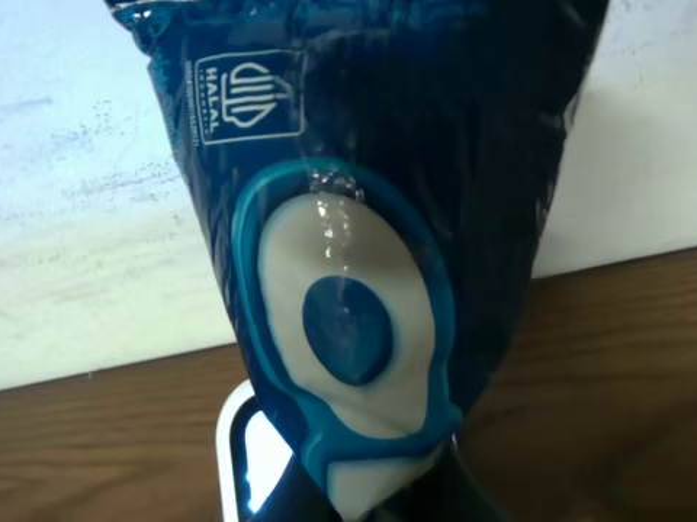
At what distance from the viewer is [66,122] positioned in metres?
0.162

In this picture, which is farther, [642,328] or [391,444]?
[642,328]

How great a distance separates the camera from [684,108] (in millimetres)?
163

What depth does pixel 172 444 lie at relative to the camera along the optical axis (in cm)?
28.0

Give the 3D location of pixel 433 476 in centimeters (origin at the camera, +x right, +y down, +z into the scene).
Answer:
(1.1, 2.9, 6.2)

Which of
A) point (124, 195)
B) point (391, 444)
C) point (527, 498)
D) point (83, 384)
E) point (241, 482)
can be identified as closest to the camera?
point (391, 444)

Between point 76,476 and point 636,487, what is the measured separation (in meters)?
0.304

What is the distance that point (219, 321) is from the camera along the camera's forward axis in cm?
27.9

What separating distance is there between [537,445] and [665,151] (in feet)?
0.465

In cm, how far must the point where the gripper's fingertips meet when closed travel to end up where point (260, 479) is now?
8.6

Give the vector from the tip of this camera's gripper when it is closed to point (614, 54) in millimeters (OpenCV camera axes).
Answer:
(81, -100, 49)

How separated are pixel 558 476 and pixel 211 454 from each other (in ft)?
0.600

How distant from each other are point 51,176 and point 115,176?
0.077ft

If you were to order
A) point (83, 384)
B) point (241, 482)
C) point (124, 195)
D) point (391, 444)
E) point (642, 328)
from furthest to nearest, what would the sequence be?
point (83, 384) → point (642, 328) → point (124, 195) → point (241, 482) → point (391, 444)

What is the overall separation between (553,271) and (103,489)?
286 millimetres

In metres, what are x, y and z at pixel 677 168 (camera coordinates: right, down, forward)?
(0.136, -0.038, 0.189)

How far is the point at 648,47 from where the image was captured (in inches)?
5.60

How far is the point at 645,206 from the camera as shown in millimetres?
210

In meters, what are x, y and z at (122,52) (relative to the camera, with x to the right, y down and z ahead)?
(-0.068, -0.063, 0.143)

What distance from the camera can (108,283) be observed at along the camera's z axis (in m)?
0.240

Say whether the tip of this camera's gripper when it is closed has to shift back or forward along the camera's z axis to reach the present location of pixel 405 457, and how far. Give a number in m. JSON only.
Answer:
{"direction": "back", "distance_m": 0.030}

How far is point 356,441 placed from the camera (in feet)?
0.206

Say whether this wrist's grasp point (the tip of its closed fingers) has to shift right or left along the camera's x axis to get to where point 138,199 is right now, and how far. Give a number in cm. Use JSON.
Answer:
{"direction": "left", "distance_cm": 8.7}

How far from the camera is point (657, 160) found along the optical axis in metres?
0.184

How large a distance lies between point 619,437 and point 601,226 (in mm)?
98

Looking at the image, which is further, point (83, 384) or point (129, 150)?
point (83, 384)

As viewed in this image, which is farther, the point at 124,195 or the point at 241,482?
the point at 124,195
